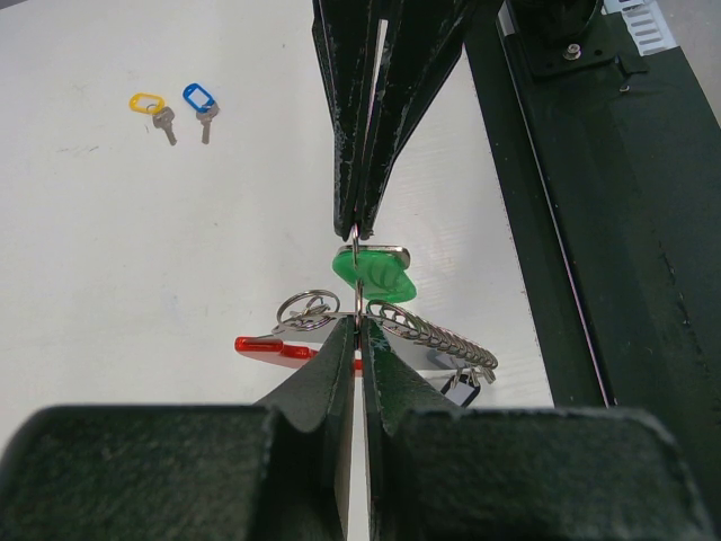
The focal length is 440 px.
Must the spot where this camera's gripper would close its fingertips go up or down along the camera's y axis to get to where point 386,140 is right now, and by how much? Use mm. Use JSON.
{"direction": "up", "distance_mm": 54}

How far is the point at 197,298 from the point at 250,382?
0.312ft

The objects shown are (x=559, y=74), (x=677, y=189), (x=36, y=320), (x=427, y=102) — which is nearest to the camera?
(x=427, y=102)

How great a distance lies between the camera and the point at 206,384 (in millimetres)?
367

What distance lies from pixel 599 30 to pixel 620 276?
0.737ft

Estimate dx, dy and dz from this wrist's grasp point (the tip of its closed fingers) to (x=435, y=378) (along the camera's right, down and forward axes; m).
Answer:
(0.054, 0.055, 0.168)

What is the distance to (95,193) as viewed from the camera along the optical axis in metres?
0.463

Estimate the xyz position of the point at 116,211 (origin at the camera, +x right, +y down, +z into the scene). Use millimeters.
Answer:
(-252, -68, 448)

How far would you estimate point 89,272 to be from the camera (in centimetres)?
43.2

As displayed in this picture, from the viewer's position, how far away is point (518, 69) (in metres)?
0.398

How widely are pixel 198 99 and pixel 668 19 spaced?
45.0 centimetres

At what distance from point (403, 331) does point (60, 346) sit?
0.390m

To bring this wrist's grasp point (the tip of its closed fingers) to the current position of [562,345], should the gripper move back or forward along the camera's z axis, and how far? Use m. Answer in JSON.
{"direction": "forward", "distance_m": 0.172}

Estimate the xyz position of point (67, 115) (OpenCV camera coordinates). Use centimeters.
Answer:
(-34.7, -19.0, 51.2)

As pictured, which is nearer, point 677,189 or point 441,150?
point 677,189

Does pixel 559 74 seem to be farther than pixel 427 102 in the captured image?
Yes

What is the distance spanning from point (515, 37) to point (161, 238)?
38.5cm

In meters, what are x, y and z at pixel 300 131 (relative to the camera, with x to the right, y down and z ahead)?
(-0.061, -0.143, 0.430)

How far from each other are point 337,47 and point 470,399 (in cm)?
25.3

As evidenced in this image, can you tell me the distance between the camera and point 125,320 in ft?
1.327

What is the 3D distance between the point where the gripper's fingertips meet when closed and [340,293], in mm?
218

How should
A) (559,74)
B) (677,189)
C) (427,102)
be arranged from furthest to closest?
1. (559,74)
2. (677,189)
3. (427,102)

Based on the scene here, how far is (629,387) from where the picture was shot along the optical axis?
29.6cm

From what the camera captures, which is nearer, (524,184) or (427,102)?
(427,102)

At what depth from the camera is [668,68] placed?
36.1 centimetres

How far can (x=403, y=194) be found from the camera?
0.384 m

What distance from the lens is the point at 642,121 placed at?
352 mm
